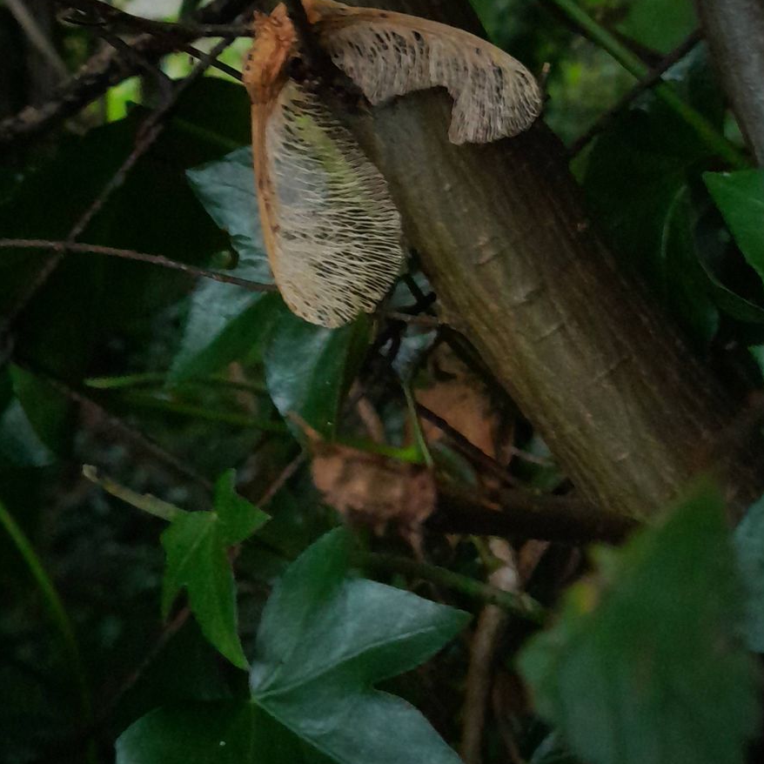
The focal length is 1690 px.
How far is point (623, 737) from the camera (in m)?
0.124
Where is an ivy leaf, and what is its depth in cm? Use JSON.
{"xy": [372, 731], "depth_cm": 23.4}
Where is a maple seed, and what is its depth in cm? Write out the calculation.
Pixel: (325, 158)
Edges: (280, 291), (423, 19)
Apparent span = √((423 − 280)² + (291 − 19)²) = 307 px
True span ≈ 4.0 cm
Distance from the camera = focal length × true span ÷ apparent span = 1690 × 4.0 ÷ 307 = 22.0 cm
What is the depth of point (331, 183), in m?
0.221
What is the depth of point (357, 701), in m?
0.235
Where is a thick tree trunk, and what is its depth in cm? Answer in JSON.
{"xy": [539, 249], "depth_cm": 22.8}
